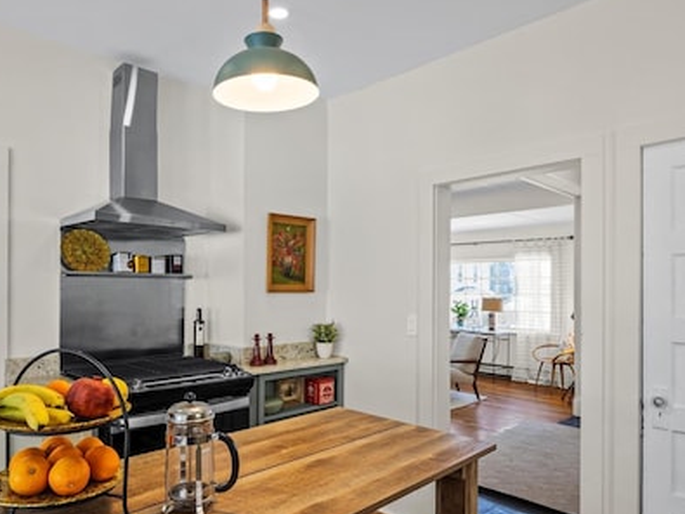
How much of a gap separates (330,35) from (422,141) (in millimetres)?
809

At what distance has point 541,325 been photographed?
8276mm

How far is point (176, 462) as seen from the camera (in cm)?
132

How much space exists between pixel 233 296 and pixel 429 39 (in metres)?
1.87

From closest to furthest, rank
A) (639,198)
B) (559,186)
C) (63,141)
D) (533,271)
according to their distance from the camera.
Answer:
(639,198)
(63,141)
(559,186)
(533,271)

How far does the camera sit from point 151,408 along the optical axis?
2584 mm

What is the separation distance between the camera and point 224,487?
121 centimetres

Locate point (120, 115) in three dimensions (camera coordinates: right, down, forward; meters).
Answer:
(-1.26, -0.79, 3.01)

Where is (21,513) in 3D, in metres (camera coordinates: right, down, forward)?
(-0.73, 0.58, 1.13)

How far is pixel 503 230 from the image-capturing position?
8626mm

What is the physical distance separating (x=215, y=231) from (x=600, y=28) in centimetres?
214

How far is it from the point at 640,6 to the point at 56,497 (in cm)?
279

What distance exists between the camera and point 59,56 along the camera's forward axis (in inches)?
113

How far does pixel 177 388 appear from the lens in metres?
2.68

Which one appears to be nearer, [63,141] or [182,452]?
[182,452]

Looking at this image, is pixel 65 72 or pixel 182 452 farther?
pixel 65 72

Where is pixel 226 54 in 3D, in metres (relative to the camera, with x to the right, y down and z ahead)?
(-0.65, -1.10, 3.00)

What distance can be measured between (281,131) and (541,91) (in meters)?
1.63

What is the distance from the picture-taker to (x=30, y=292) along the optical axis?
269cm

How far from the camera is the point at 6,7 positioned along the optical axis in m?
2.49

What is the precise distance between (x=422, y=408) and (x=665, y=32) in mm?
2160

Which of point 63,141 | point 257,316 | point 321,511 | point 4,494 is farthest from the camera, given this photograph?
point 257,316

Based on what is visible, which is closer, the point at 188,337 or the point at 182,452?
the point at 182,452
